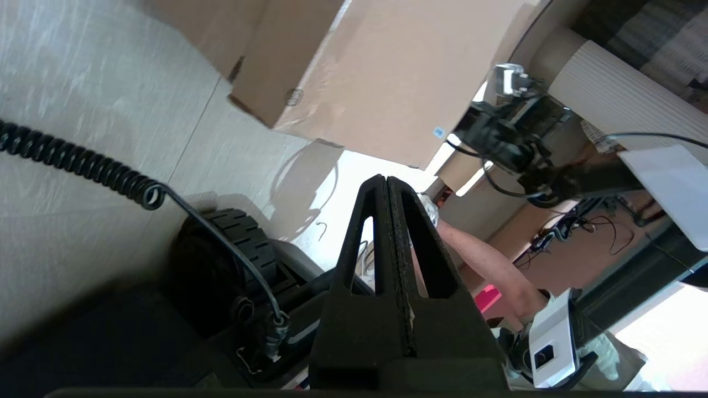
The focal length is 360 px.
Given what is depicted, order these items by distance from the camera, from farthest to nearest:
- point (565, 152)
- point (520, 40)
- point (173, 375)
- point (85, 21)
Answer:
point (565, 152)
point (520, 40)
point (173, 375)
point (85, 21)

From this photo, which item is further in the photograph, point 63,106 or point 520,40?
point 520,40

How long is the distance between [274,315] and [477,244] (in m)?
0.974

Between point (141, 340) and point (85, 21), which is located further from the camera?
point (141, 340)

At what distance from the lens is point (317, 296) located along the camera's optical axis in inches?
16.17

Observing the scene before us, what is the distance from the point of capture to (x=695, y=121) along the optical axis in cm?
85.5

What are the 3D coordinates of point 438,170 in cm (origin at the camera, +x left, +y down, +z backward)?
(-28.7, -10.2, -117.1)

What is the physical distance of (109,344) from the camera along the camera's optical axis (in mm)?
357

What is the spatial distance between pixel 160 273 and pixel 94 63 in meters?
0.279

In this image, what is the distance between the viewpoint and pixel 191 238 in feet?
1.392

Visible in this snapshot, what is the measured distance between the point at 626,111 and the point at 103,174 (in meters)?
1.121

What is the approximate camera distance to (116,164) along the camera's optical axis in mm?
254

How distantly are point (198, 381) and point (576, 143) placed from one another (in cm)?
125.9

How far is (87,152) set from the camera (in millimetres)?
247

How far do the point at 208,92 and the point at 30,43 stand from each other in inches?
5.06

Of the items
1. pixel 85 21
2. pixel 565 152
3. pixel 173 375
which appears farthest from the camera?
pixel 565 152

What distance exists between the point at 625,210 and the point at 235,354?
4.935ft

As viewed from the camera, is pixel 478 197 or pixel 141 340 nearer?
pixel 141 340

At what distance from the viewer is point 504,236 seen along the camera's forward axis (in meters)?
1.330

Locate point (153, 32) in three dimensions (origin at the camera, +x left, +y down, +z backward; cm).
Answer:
(14.6, -12.6, -26.5)

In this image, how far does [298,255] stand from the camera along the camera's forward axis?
0.573 metres

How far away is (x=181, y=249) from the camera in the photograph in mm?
437

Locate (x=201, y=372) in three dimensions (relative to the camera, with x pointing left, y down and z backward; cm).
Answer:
(13.5, 15.5, -32.2)
